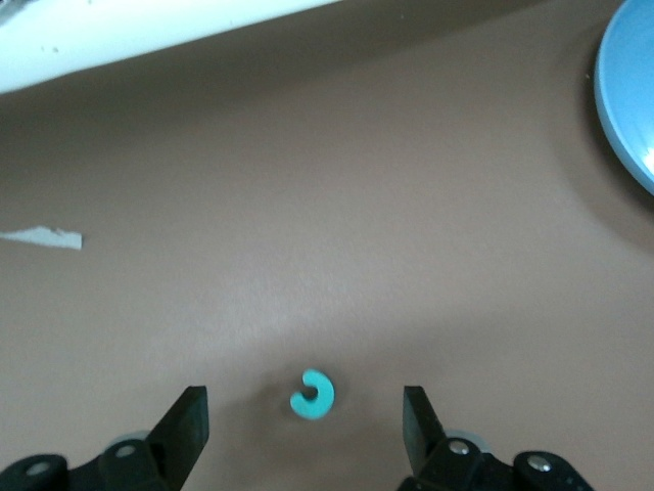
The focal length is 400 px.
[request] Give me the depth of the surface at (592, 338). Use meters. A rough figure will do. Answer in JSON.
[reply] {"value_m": 0.24}
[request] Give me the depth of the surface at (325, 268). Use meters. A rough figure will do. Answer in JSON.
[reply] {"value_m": 0.24}
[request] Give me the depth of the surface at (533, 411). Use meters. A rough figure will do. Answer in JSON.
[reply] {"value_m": 0.23}
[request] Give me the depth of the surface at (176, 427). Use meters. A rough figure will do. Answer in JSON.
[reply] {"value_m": 0.12}
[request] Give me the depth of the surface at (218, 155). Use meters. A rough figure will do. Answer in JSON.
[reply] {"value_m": 0.25}
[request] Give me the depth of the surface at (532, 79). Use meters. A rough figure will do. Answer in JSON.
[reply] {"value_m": 0.28}
